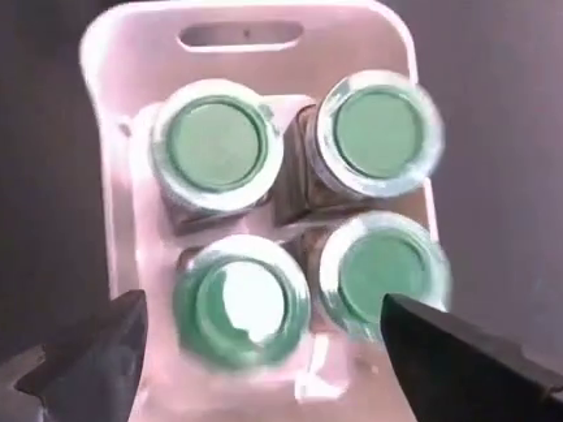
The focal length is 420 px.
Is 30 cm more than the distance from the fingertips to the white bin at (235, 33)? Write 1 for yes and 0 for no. 1
